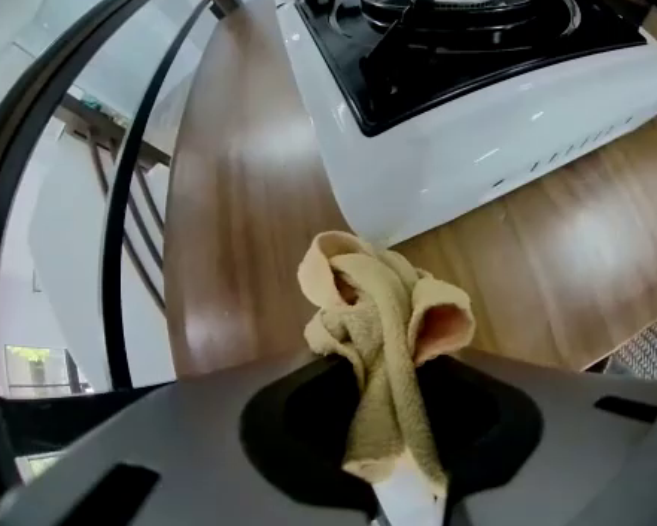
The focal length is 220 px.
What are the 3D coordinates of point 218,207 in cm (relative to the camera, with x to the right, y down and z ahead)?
(-12.9, -6.0, 25.3)

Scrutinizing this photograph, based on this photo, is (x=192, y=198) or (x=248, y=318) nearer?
(x=248, y=318)

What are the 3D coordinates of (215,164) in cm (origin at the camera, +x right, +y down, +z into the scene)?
(-15.1, -12.1, 27.1)

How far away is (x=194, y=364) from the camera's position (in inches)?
9.72

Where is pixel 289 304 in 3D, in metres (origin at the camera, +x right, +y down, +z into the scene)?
(-0.033, 0.035, 0.194)

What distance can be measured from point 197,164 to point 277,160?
0.154m

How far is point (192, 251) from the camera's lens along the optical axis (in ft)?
0.869

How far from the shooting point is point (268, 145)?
0.232 meters

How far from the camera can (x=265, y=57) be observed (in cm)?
27.8

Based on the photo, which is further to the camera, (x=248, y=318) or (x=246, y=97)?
(x=246, y=97)

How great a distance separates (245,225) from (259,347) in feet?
0.385

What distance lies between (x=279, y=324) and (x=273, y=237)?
3.02 inches

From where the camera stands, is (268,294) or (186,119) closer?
(268,294)

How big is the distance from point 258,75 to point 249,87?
0.081ft

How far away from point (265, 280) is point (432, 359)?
16.1 cm

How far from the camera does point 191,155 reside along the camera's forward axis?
305 mm

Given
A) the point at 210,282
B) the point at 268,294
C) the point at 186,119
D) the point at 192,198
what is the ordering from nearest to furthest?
1. the point at 268,294
2. the point at 210,282
3. the point at 192,198
4. the point at 186,119

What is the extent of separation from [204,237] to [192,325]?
0.100 m

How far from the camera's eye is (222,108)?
29.4 cm

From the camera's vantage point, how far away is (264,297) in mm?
208

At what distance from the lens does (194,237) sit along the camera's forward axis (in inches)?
10.51

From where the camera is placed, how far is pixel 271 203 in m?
0.217

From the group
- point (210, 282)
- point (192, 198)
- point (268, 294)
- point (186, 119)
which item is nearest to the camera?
point (268, 294)
